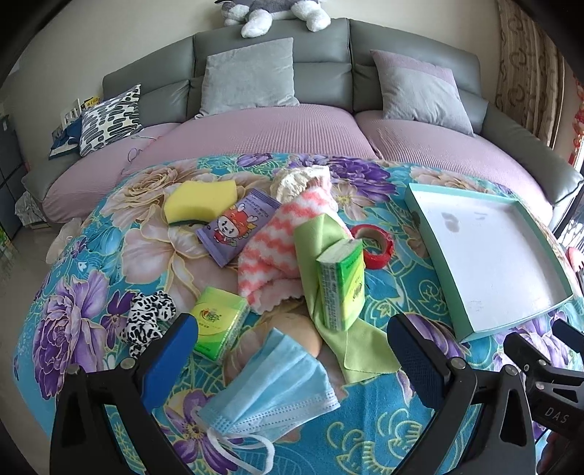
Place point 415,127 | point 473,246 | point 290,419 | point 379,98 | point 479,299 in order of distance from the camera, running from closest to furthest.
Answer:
point 290,419 < point 479,299 < point 473,246 < point 415,127 < point 379,98

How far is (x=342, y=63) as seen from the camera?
2.376 feet

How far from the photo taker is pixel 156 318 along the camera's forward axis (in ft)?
0.567

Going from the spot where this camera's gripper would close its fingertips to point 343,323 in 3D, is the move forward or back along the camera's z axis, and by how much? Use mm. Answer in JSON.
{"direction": "forward", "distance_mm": 36}

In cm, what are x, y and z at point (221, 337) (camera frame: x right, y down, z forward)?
(-5.7, 7.0, 16.8)

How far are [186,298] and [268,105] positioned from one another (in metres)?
0.750

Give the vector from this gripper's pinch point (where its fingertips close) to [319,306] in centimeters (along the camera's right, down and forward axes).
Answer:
(2.3, 0.9, 4.7)

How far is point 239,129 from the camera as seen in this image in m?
0.546

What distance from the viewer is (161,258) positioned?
24.9cm

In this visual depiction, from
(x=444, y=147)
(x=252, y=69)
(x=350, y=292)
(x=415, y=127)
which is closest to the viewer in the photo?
(x=350, y=292)

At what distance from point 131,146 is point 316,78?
806mm

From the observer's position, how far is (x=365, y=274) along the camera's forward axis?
0.225 metres

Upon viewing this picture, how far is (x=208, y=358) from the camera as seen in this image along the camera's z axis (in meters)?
0.157

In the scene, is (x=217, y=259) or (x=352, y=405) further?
(x=217, y=259)

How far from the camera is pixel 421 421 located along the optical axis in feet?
0.405

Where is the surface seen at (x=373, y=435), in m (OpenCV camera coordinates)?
(0.064, 0.143, 0.121)

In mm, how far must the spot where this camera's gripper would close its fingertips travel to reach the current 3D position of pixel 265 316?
80

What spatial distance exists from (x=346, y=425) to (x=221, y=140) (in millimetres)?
606

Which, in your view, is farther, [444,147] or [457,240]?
[444,147]

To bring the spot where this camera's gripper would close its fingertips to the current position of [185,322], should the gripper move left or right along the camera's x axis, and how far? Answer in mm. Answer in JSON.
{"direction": "left", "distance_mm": 49}

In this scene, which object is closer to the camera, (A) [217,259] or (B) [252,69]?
(A) [217,259]

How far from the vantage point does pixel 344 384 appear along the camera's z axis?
156 mm

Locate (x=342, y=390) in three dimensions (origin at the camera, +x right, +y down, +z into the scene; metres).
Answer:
(0.042, 0.112, 0.153)

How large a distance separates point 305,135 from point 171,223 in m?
0.380

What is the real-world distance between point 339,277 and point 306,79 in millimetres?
935

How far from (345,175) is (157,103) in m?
1.109

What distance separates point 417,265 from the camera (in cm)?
22.8
